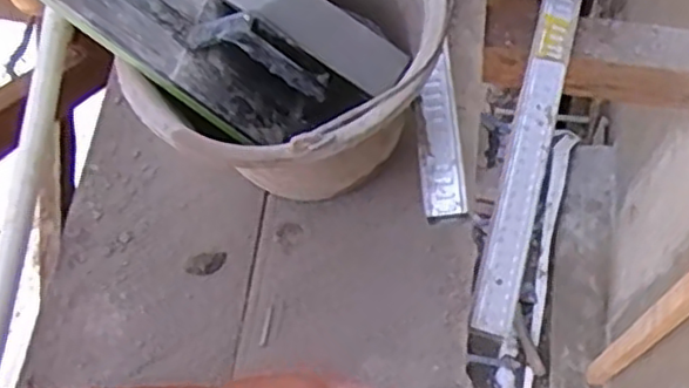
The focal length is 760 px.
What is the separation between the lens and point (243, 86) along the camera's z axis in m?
0.64

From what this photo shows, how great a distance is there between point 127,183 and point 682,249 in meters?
1.29

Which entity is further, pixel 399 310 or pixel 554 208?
pixel 554 208

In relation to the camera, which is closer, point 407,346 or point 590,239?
point 407,346

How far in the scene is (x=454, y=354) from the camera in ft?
2.07

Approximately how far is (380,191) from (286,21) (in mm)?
177

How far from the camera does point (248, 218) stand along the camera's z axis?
705 mm

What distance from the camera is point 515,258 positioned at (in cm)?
67.9

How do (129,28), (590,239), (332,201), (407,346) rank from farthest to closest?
(590,239)
(332,201)
(407,346)
(129,28)

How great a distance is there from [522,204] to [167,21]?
349 millimetres

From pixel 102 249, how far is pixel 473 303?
339mm

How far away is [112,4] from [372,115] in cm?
21.4

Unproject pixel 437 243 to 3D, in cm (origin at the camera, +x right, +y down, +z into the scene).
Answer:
(8.2, 4.4, 67.4)

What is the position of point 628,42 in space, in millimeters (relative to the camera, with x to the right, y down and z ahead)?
(293, -156, 775)

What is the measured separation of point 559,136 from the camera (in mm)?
2763

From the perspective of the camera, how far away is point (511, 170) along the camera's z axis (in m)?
0.71

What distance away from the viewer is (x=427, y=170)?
2.024ft

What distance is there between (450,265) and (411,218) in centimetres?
5.6

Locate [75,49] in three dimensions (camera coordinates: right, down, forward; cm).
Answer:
(-29.6, -15.9, 85.2)

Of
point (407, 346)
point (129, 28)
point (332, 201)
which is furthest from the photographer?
point (332, 201)

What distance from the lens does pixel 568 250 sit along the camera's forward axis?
2.49 m

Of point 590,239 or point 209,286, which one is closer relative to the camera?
point 209,286

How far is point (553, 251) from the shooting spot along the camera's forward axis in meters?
2.50
